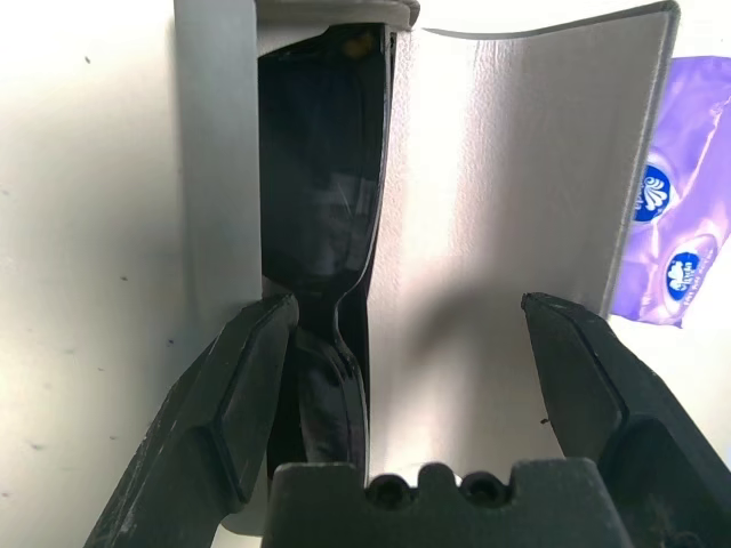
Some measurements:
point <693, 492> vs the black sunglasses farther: The black sunglasses
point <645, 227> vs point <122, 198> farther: Point <645, 227>
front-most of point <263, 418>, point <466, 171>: Point <263, 418>
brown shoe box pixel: Not in frame
